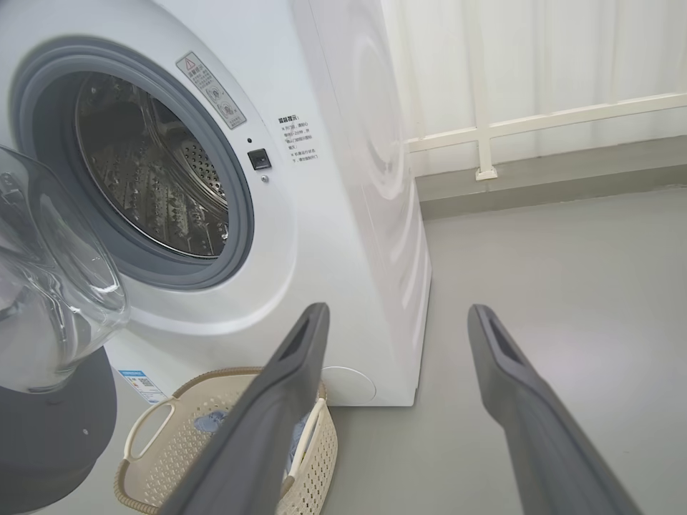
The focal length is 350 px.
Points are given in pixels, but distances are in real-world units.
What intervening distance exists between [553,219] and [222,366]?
960 millimetres

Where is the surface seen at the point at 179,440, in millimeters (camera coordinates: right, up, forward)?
(-273, -306, 595)

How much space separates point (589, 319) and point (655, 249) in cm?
30.4

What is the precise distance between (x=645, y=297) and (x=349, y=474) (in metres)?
0.67

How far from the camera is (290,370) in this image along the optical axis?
0.08 m

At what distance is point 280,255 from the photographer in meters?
0.49

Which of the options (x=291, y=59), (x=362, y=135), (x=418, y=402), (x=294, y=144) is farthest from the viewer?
(x=418, y=402)

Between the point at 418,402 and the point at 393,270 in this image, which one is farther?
the point at 418,402

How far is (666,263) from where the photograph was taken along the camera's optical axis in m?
0.69

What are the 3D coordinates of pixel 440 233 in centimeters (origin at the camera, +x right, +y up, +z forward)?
(31.3, 7.9, 112.4)

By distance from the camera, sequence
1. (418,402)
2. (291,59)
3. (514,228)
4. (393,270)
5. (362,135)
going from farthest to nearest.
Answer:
1. (514,228)
2. (418,402)
3. (393,270)
4. (362,135)
5. (291,59)

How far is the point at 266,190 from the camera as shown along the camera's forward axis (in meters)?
0.44

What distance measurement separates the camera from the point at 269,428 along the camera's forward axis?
7.0 centimetres

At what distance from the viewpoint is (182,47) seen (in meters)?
0.39

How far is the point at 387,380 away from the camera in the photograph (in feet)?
1.81

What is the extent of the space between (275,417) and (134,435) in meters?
0.61

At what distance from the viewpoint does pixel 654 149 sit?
104.2 cm

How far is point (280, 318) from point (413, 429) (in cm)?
29.1

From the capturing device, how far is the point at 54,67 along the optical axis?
1.433 feet

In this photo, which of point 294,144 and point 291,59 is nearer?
point 291,59

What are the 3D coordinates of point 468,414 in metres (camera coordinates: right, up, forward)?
(0.208, -0.265, 0.553)

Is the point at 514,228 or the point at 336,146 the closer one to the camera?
the point at 336,146

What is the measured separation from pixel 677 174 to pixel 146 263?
1.35 m
